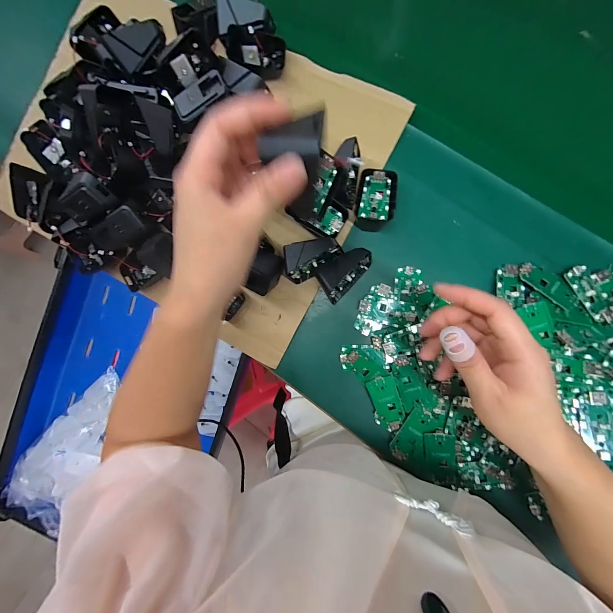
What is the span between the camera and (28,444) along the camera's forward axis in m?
0.65

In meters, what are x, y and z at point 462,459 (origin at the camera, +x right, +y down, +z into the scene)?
(0.181, 0.177, 0.324)

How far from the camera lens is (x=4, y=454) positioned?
619mm

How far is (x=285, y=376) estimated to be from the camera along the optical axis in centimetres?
34.9

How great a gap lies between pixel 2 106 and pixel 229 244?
58.8 centimetres

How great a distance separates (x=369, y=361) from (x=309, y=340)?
0.08 meters

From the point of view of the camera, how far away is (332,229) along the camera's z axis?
0.33m

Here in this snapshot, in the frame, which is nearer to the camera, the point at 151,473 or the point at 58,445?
the point at 151,473

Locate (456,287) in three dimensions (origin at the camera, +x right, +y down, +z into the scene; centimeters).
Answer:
(11.5, -1.5, 21.6)

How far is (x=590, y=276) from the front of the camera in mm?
308

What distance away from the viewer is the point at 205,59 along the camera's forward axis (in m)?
0.33

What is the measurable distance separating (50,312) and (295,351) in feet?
2.01

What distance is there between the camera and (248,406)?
0.91 metres

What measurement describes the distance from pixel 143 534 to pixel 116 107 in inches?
16.18

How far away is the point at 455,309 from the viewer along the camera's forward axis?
0.23 m

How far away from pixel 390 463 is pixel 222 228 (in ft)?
1.05

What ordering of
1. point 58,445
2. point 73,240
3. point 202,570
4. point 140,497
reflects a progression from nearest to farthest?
point 202,570, point 140,497, point 73,240, point 58,445

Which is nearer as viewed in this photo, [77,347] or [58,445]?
[58,445]

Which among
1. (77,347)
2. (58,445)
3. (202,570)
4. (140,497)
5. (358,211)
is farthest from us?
(77,347)

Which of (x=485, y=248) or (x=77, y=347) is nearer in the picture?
(x=485, y=248)

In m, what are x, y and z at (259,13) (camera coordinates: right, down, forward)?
(-0.055, -0.346, 0.330)

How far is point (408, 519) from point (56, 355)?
0.81 m

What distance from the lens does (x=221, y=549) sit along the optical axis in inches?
7.48
